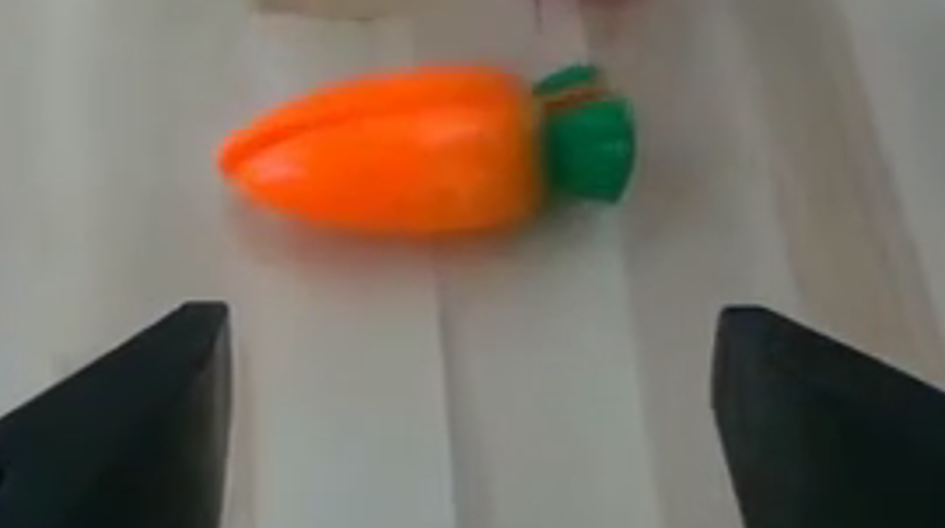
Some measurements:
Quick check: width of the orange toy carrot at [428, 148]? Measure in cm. 3.7 cm
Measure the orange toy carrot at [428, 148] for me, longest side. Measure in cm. 9.2 cm
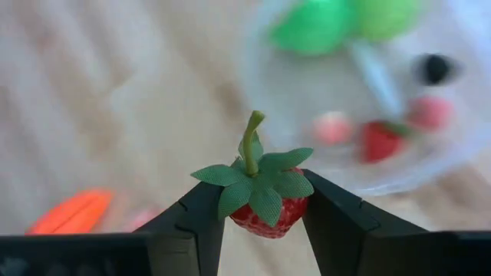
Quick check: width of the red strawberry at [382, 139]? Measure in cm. 2.8 cm
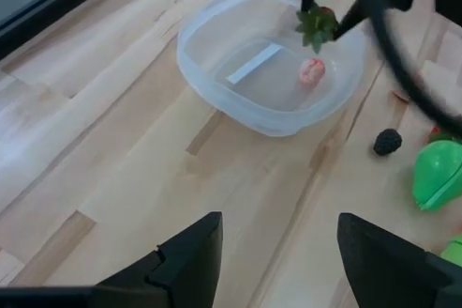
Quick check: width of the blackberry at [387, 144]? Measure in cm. 2.8 cm
